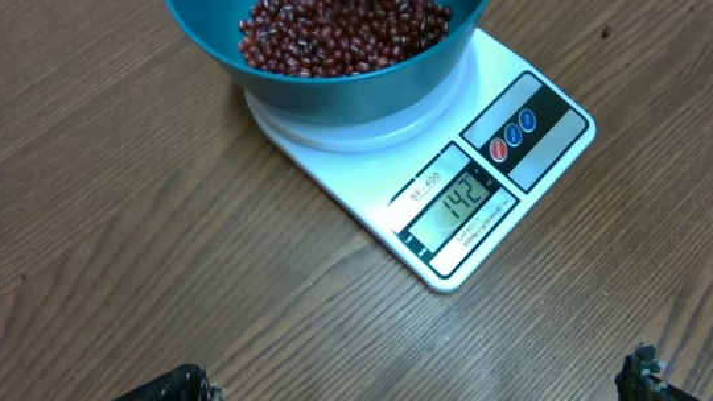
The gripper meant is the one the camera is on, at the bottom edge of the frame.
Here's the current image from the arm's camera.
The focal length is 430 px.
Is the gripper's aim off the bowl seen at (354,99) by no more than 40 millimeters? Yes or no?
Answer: No
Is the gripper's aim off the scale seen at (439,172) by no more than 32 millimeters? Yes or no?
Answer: Yes
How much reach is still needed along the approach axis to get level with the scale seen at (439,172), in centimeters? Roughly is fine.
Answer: 18 centimeters more.
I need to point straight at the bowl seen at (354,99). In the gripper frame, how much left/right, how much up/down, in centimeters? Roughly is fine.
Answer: The gripper should go 3 centimeters to the left and 4 centimeters up.
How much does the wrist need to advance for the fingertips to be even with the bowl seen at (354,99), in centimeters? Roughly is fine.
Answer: 14 centimeters along the approach axis.
